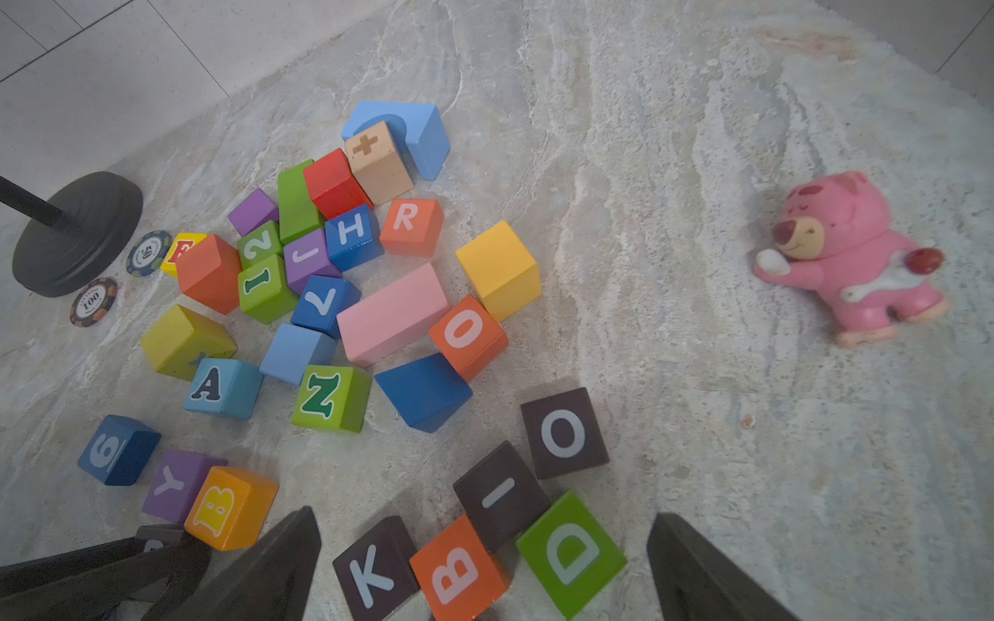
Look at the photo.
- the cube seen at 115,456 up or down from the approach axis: down
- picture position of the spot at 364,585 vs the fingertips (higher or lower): lower
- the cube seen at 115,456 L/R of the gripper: left
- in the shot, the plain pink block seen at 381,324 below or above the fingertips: above
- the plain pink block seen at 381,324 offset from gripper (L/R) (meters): left by 0.06
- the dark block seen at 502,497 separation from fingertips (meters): 0.05
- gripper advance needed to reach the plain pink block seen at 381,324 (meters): 0.11
